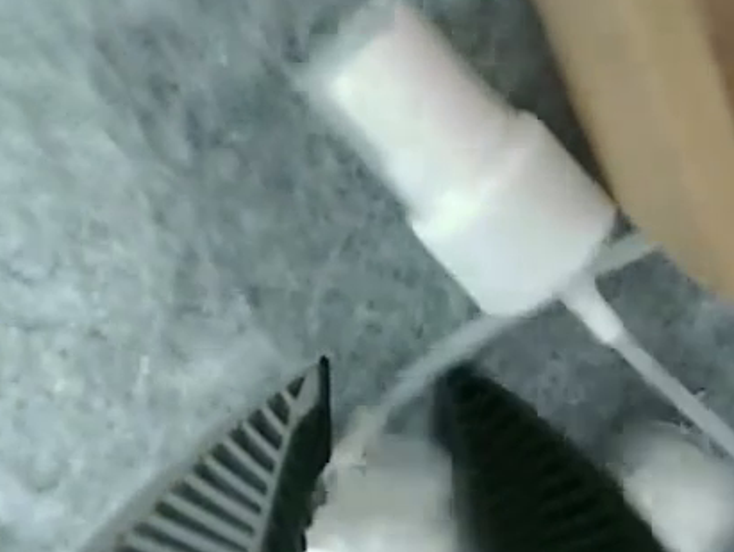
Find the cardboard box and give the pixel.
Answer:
[656,59]

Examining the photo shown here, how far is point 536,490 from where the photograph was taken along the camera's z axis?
11.7 cm

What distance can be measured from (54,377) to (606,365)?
0.10 metres

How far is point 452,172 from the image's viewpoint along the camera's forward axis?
116 millimetres

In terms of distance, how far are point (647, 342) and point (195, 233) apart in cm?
8.0

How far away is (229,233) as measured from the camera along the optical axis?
135 millimetres

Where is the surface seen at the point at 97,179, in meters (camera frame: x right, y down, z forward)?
(-0.043, -0.015, 0.133)

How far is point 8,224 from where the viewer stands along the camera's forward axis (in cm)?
13.6

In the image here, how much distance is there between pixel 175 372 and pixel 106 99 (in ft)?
0.15

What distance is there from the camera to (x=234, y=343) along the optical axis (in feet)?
0.46

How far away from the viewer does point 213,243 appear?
135 mm

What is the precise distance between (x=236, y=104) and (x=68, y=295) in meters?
0.04

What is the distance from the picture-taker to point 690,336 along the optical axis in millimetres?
140

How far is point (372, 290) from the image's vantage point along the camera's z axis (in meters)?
0.14

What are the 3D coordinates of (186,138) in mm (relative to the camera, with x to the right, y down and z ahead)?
(-29, -22, 131)
